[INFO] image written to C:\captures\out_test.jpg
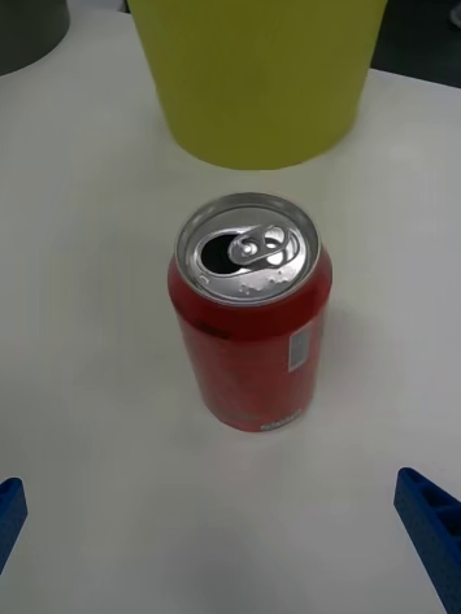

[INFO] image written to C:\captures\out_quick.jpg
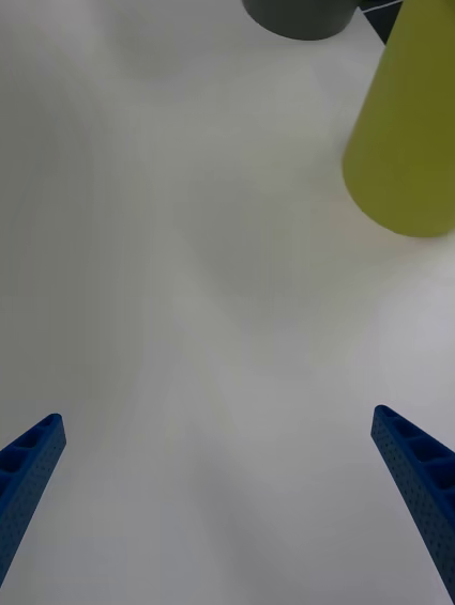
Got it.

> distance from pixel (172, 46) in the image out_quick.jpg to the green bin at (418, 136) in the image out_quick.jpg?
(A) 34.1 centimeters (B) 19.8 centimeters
A
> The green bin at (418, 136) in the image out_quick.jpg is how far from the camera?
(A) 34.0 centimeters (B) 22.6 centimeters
A
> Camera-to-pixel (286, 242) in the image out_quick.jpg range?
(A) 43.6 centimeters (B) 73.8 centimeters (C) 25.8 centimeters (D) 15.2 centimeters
A
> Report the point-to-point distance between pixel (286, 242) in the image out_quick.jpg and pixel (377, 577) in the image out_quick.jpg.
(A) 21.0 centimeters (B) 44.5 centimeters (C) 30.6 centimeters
C
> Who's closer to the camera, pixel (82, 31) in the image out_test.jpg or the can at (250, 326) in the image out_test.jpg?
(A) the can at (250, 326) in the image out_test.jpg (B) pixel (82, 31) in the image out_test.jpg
A
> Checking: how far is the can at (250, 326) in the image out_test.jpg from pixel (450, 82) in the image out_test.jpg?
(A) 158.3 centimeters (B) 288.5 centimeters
A
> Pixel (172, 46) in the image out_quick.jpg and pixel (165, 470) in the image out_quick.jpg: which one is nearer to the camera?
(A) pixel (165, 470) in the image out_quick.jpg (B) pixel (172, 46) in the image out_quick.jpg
A
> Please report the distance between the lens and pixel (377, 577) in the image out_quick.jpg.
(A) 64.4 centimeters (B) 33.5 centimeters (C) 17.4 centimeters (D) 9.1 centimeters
B
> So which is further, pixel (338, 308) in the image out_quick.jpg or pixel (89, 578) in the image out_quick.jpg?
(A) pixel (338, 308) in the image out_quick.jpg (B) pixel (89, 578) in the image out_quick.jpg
A
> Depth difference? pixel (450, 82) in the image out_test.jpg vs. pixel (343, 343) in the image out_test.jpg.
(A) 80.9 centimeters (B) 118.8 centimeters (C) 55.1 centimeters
B
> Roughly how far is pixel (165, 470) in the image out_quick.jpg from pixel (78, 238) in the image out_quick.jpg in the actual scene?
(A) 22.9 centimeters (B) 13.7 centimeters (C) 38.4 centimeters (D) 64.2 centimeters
A
